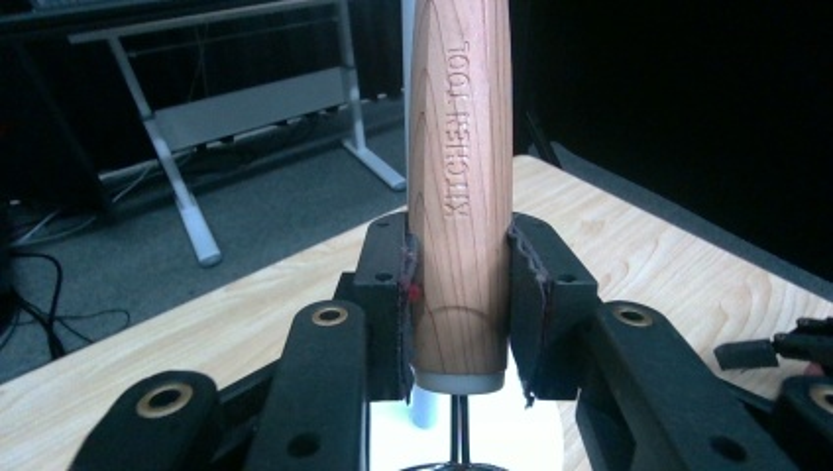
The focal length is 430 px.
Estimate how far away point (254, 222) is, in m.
1.536
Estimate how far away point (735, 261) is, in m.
0.472
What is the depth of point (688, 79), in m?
1.225
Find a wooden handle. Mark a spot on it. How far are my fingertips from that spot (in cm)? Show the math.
Where the fingertips would meet: at (454, 243), depth: about 11.2 cm
Wooden handle: at (460, 67), depth: about 9.8 cm
Ahead = object depth - fingertip depth = 9.8 - 11.2 = -1.4 cm
Right of the fingertips: about 0.0 cm
Down from the fingertips: about -4.1 cm
Distance = sqrt(ahead^2 + right^2 + down^2) = sqrt((-1.4)^2 + 0.0^2 + (-4.1)^2) = 4.3 cm
